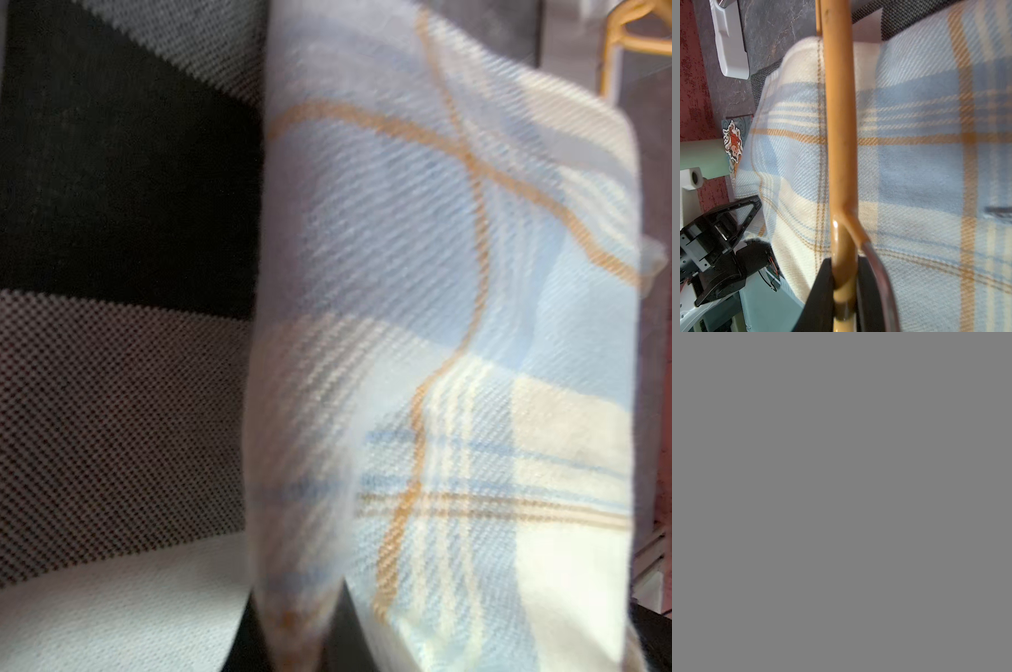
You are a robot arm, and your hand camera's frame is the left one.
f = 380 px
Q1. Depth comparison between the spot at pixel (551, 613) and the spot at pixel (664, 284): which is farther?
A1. spot at pixel (664, 284)

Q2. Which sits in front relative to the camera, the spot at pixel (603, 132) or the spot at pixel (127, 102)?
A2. spot at pixel (127, 102)

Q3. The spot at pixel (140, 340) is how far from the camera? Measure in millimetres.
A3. 113

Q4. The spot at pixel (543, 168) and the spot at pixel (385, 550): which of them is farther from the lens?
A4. spot at pixel (543, 168)

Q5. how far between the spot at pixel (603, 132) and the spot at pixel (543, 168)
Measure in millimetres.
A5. 51

